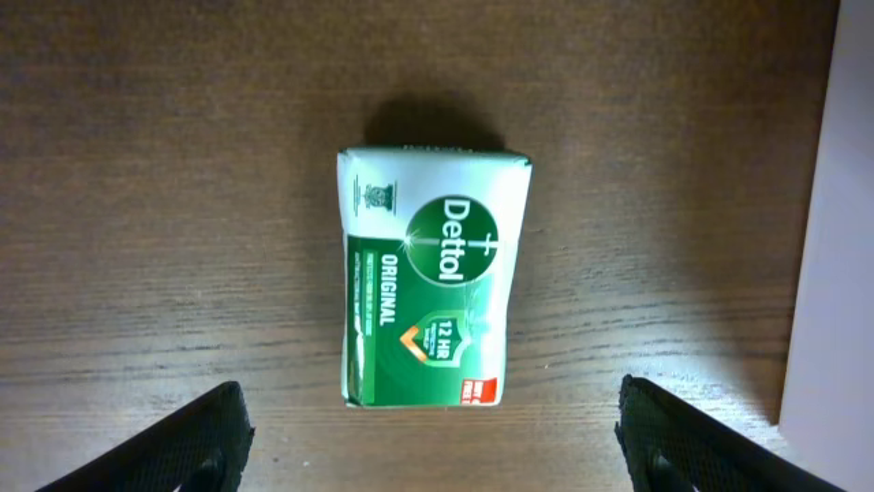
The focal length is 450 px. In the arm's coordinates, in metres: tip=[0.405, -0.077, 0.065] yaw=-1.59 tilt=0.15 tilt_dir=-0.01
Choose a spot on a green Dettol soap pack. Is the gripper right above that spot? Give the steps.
Green Dettol soap pack: at (432, 200)
Going straight down, the gripper lands at: (436, 312)
Gap right in the picture ≈ -0.002 m
Gap up in the picture ≈ 0.035 m
Picture right, in the arm's axes = (cos(yaw), sin(yaw)) = (cos(-1.59), sin(-1.59)) = (-0.019, -1.000)
Picture up, in the arm's axes = (-sin(yaw), cos(yaw)) = (1.000, -0.019)
Move = gap right · picture right + gap up · picture up = -0.002 · (-0.019, -1.000) + 0.035 · (1.000, -0.019) = (0.035, 0.001) m
Goal = tip + move = (0.405, -0.077) + (0.035, 0.001) = (0.440, -0.076) m
Distance to move = √(0.035² + 0.001²) = 0.035 m
Lined up (within 0.02 m)? 0.035 ≥ 0.02, so no
